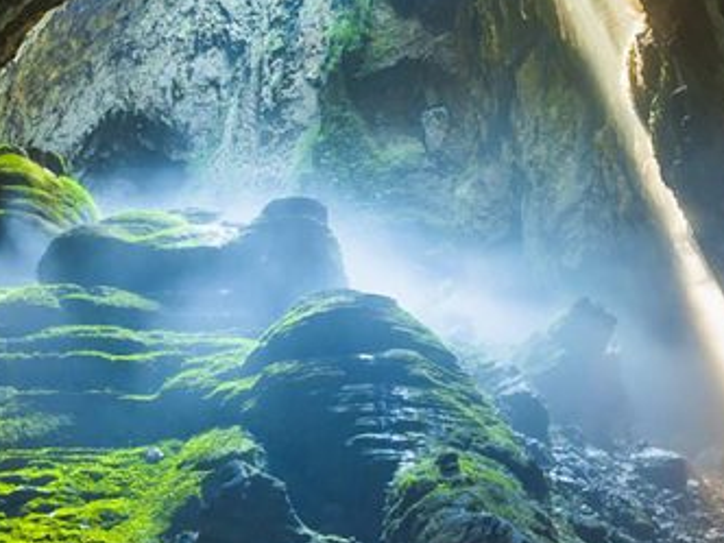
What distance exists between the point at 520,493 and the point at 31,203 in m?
25.3

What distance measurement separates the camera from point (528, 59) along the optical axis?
40.0m

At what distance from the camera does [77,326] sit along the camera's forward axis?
95.3ft

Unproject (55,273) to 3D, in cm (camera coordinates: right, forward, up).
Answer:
(-1094, 3359, -6)

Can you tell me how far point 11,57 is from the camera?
1319 centimetres

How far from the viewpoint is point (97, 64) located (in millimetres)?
59441

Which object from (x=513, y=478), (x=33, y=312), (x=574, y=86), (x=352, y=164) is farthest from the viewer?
(x=352, y=164)

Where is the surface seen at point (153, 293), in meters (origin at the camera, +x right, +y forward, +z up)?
(-7.43, 33.47, -0.76)

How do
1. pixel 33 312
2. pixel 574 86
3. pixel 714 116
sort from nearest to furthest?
pixel 714 116
pixel 33 312
pixel 574 86

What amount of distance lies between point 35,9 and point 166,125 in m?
49.1

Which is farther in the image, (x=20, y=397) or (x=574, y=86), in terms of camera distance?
(x=574, y=86)

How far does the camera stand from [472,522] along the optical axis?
57.8ft

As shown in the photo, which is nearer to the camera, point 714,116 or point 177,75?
point 714,116

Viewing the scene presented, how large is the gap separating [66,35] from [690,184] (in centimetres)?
5066

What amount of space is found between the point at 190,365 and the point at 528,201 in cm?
2112

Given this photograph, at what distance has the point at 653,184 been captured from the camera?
96.7 feet

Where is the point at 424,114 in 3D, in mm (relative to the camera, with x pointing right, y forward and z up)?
(3663, 53842, 9223)

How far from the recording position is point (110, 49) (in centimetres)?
6034

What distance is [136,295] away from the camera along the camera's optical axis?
32774 millimetres

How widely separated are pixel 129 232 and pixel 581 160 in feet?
58.8

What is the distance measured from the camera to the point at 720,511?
81.5 ft

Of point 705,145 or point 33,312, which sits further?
point 33,312

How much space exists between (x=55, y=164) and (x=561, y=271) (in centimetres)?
2399
